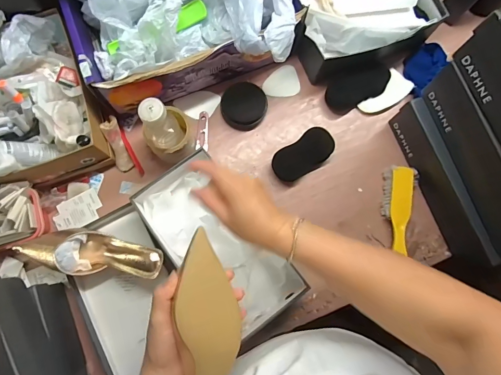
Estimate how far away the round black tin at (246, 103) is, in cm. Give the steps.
Edge pixels: (244, 81), (244, 131)
Real size parallel to the image plane: about 10.0 cm
Size in the image = 131 - 81 = 50 px
Focal length: about 330 px
Distance from the camera = focal length * real size / size in the image = 330 * 10.0 / 50 = 66.0 cm
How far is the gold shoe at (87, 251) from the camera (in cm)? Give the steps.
Edge pixels: (11, 250), (163, 255)
Real size parallel to the image plane: about 26.1 cm
Size in the image = sqrt((163 - 11)^2 + (255 - 250)^2) = 152 px
Distance from the camera = focal length * real size / size in the image = 330 * 26.1 / 152 = 56.7 cm
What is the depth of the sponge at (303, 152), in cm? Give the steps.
Edge pixels: (275, 175), (331, 135)
Real size parallel to the image plane: about 13.5 cm
Size in the image = sqrt((331 - 275)^2 + (175 - 135)^2) = 69 px
Distance from the camera = focal length * real size / size in the image = 330 * 13.5 / 69 = 64.6 cm
